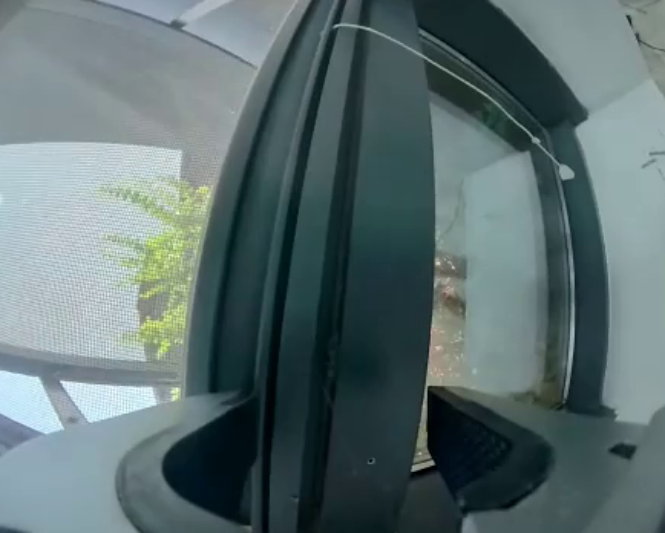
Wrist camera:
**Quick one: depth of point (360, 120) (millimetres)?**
~119 millimetres.

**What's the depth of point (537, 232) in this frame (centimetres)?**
~39.8 centimetres.

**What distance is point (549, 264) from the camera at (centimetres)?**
~39.3 centimetres.

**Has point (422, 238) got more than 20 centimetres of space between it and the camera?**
Nope.

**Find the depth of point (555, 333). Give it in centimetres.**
~36.2 centimetres.

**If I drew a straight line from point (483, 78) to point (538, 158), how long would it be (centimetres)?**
~24.0 centimetres.

